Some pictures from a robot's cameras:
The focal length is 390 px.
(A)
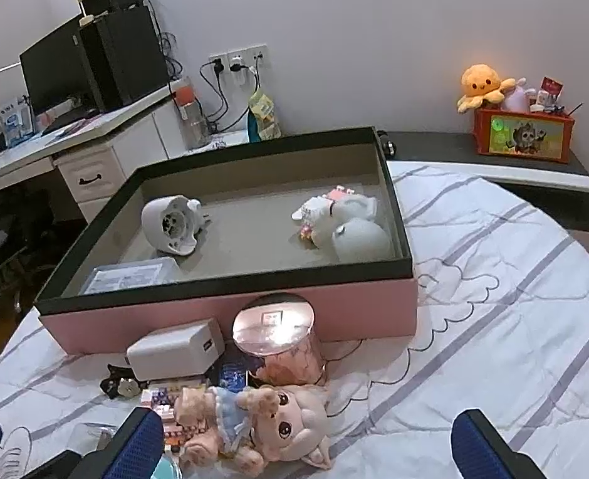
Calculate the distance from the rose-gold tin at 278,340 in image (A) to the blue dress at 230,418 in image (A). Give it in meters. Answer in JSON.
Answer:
{"estimate_m": 0.047}
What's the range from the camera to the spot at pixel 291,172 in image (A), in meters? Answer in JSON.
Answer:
{"estimate_m": 0.415}
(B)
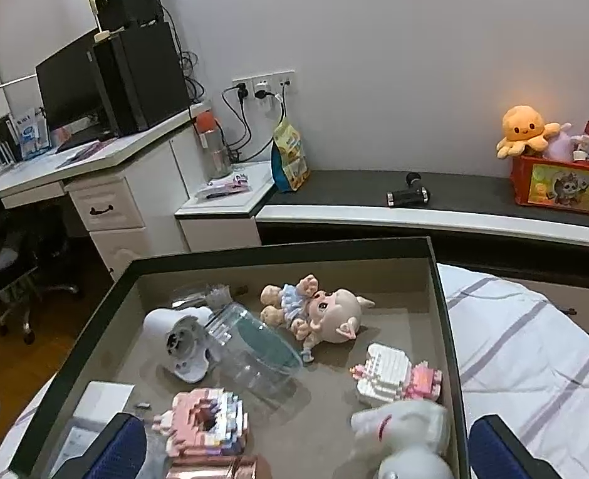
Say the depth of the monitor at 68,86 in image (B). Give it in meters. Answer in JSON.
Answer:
{"estimate_m": 1.380}
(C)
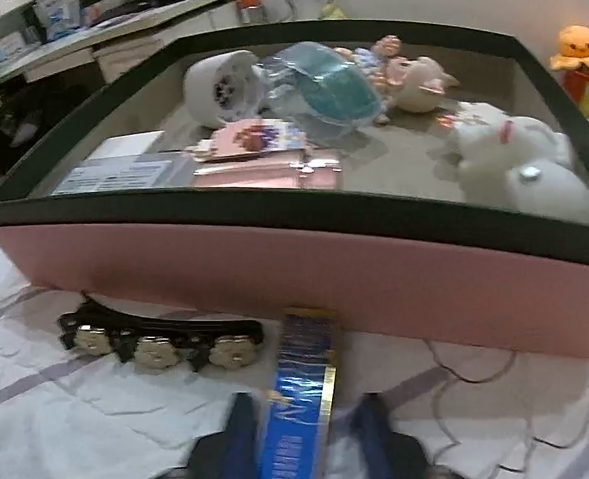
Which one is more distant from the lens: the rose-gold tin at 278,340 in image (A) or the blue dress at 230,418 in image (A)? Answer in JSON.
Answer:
{"estimate": "rose-gold tin"}
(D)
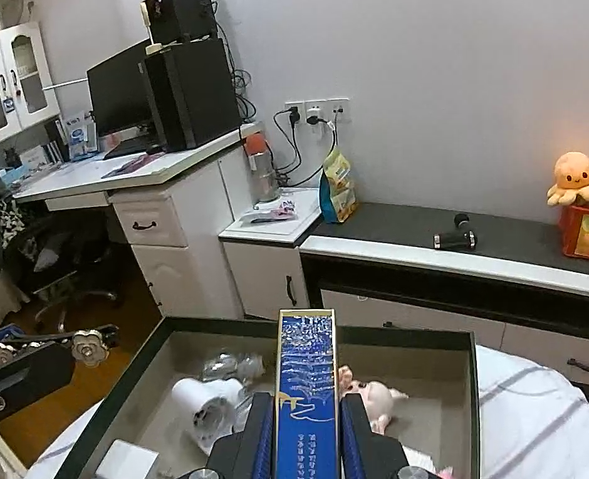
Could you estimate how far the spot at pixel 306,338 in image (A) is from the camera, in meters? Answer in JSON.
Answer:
{"estimate_m": 0.188}
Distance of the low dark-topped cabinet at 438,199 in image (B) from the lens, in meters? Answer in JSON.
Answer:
{"estimate_m": 1.089}
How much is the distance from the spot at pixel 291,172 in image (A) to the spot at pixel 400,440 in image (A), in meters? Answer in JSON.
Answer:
{"estimate_m": 0.305}
